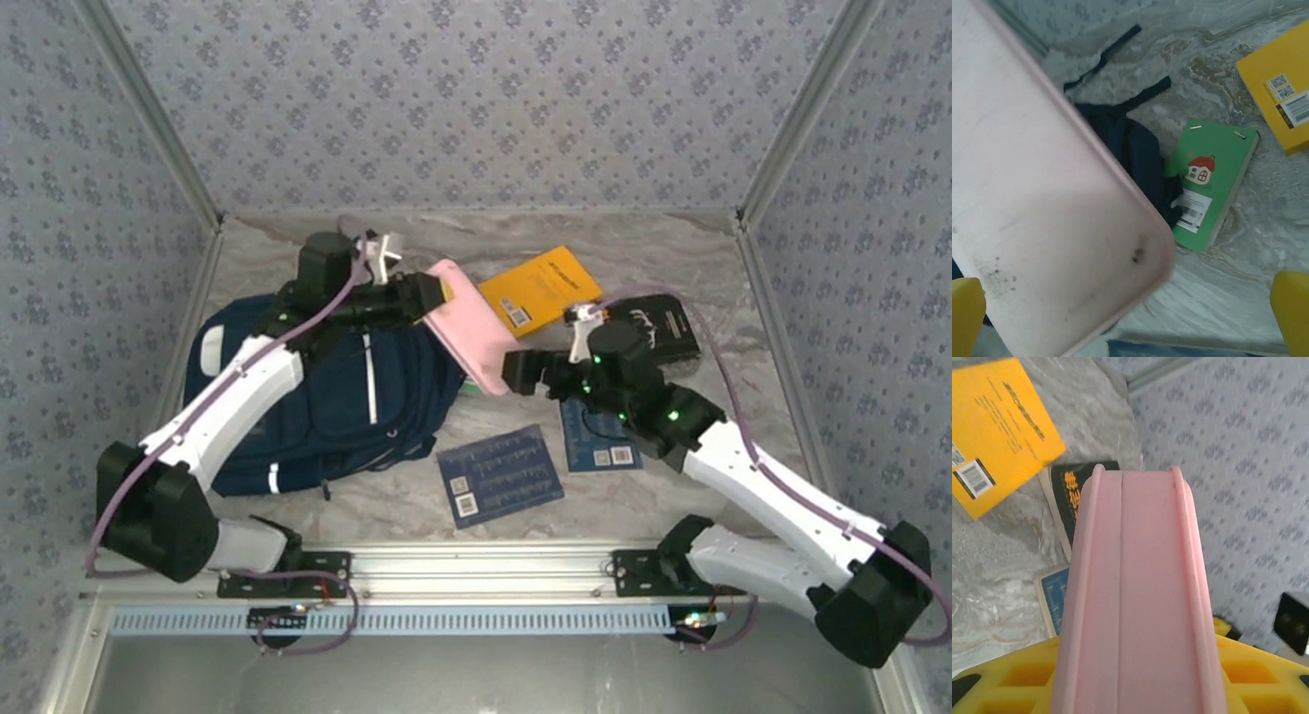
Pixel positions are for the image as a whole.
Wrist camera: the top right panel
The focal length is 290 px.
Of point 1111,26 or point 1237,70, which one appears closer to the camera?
point 1237,70

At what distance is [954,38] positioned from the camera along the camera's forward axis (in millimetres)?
135

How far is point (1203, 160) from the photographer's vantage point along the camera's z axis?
0.338 m

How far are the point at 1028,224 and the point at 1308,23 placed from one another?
1.234ft

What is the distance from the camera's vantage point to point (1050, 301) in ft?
0.380

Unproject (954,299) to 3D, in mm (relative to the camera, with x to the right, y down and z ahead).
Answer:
(-49, 34, 79)

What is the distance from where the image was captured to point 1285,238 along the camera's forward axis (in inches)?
10.71

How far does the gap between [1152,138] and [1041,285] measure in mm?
281

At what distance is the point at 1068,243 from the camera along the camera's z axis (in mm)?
116

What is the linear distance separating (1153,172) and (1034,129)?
0.748 ft

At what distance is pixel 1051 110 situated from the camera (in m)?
0.123

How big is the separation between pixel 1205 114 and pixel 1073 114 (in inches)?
11.68

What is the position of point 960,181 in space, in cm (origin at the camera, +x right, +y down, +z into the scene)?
(-7.6, 0.1, 12.8)

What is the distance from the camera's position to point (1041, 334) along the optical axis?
0.116 metres

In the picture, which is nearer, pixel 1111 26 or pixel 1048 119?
pixel 1048 119

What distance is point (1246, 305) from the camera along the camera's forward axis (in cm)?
26.8

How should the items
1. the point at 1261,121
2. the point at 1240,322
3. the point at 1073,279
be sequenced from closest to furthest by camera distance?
the point at 1073,279, the point at 1240,322, the point at 1261,121
